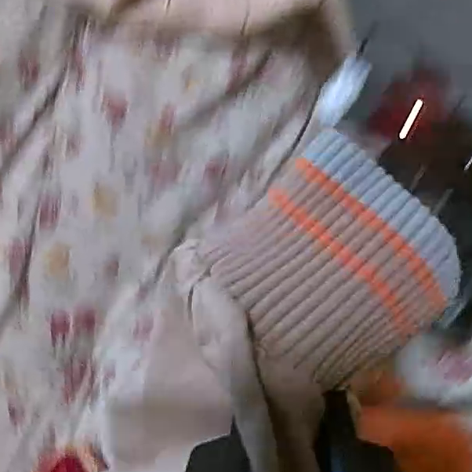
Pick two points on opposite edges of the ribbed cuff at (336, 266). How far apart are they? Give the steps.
Actual size: about 4.9 cm
Endpoints: (258, 343), (410, 194)
Apparent size = sqrt((410 - 258)^2 + (343 - 194)^2) = 213 px
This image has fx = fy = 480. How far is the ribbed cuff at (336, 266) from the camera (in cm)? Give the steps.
Distance from the camera = focal length * actual size / apparent size = 480 * 4.9 / 213 = 11.0 cm
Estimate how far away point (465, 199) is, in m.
0.218
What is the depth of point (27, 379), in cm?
35.7
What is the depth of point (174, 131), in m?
0.432
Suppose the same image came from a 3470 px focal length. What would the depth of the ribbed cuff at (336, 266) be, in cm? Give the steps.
Distance from the camera = focal length * actual size / apparent size = 3470 * 4.9 / 213 = 79.8 cm
